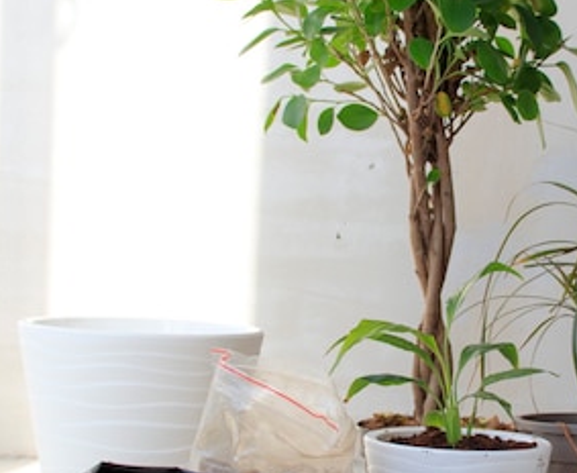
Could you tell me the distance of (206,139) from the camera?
2658mm

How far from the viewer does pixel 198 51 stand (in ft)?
8.73

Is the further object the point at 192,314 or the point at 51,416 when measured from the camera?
the point at 192,314

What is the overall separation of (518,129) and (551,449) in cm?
128

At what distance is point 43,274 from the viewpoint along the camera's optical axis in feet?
8.61

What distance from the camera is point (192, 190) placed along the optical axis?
2.65m

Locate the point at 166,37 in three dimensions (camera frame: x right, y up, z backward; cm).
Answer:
(-26, 43, -266)

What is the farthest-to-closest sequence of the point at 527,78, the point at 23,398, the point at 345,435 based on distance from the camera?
the point at 23,398
the point at 527,78
the point at 345,435

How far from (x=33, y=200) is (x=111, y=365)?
117 cm

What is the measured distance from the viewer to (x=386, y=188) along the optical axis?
269 cm

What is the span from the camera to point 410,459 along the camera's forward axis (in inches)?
57.0

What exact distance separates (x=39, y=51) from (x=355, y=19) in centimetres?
108

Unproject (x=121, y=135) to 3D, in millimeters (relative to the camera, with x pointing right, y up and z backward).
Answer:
(-357, 216, -2647)

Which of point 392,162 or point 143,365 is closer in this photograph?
point 143,365

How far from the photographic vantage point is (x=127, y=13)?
2649 mm

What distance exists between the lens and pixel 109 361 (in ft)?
5.00

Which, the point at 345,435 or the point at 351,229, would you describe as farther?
the point at 351,229

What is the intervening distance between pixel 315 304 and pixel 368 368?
7.4 inches

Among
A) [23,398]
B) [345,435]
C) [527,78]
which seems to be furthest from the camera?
[23,398]

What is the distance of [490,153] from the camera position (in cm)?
270

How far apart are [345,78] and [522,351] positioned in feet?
2.38

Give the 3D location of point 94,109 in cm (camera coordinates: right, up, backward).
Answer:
(-41, 27, -264)

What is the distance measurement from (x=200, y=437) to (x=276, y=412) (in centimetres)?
9
